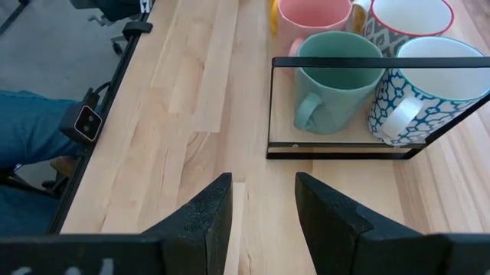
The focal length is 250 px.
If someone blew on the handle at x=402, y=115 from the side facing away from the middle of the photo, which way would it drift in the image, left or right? Left.
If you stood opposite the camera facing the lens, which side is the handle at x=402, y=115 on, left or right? Left.
